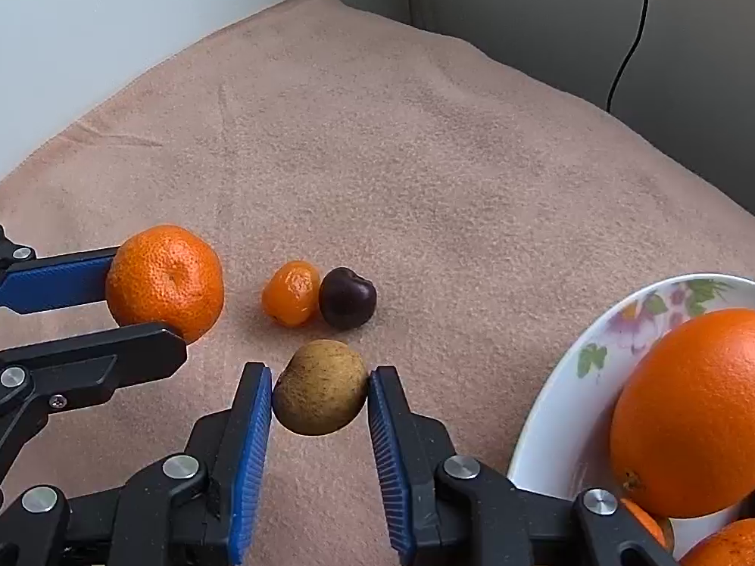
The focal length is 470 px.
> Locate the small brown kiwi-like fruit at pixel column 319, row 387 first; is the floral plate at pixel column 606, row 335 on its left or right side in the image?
right
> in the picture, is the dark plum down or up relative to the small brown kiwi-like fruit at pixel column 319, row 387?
up
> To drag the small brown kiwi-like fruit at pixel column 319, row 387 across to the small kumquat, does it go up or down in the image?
up
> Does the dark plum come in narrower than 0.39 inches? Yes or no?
no
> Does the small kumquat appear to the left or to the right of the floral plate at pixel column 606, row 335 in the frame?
left
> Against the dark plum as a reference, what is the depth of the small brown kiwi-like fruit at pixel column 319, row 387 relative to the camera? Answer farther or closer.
closer
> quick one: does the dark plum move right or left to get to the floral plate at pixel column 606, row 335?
right
